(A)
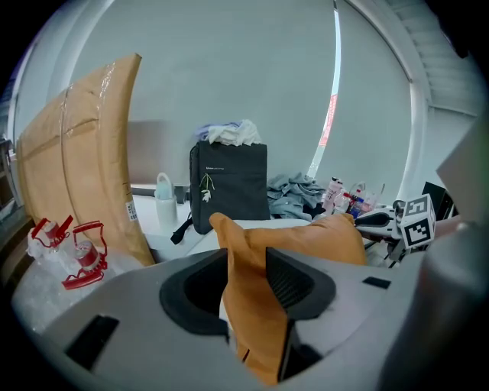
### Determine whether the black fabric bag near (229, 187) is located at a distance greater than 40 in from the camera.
No

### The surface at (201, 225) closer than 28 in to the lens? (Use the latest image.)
Yes

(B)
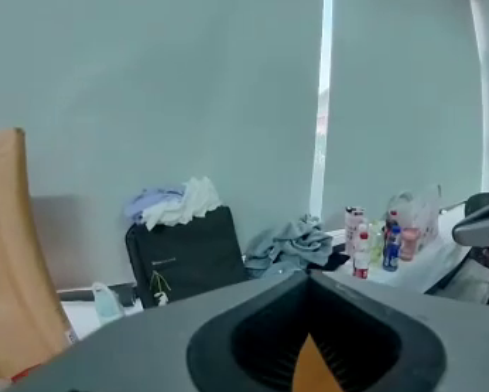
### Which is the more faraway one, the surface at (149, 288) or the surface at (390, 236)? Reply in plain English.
The surface at (390, 236) is deeper.

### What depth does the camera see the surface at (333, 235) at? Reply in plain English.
Roughly 38.0 in from the viewpoint.

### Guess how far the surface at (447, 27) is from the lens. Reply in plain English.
Estimated at 30.2 in.

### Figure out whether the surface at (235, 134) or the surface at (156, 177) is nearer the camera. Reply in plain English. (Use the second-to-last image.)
The surface at (235, 134) sits closer.

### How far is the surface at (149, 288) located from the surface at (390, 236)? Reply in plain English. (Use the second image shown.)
Just about 35.6 in.

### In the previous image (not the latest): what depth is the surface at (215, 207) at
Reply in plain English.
Around 16.3 in.

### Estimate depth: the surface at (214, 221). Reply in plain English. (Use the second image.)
26.4 in, roughly.

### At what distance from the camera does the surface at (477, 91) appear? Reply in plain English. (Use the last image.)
Its depth is about 38.2 in.

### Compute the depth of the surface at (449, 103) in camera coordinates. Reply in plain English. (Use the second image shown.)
36.4 in.

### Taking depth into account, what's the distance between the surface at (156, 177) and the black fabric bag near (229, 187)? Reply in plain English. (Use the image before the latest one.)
Looks like 15.5 in.

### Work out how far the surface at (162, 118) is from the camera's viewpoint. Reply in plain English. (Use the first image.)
Depth: 15.4 in.

